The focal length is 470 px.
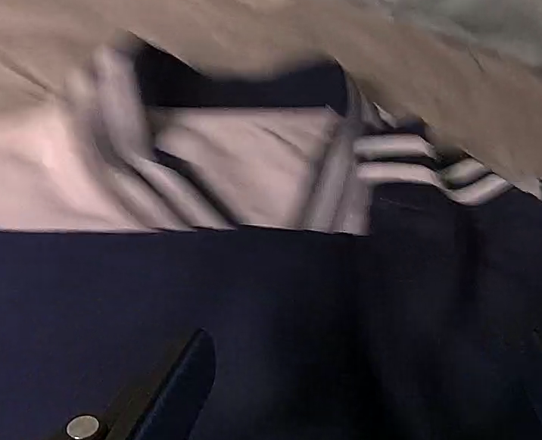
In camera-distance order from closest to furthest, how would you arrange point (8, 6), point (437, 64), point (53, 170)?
point (53, 170)
point (8, 6)
point (437, 64)

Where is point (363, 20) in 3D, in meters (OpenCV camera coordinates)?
(0.076, -0.175, 0.376)

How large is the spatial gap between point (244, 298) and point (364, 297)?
0.183ft

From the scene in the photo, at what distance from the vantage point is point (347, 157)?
10.52 inches

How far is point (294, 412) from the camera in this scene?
166 millimetres

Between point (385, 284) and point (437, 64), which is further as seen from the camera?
point (437, 64)

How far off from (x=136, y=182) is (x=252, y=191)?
5.8 centimetres

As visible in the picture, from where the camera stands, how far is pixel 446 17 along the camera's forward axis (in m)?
0.413

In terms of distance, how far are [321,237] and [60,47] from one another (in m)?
0.206

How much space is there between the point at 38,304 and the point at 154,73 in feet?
0.431

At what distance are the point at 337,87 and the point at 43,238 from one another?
0.618 feet

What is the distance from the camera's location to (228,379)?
16.8cm

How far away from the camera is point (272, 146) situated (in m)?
0.257

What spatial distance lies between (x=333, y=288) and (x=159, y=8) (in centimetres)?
23.6

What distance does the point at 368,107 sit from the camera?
0.283 meters

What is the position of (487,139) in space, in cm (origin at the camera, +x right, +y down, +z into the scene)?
(17.3, -6.6, 34.4)

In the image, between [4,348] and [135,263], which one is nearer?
[4,348]

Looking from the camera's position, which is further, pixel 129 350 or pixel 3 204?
pixel 3 204

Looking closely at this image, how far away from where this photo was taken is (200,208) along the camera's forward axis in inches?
8.58

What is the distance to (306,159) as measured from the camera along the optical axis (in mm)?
257

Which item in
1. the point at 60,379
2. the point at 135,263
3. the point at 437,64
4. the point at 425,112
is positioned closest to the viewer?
the point at 60,379

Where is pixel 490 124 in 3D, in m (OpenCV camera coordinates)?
(0.186, -0.082, 0.360)

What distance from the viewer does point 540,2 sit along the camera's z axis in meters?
0.420
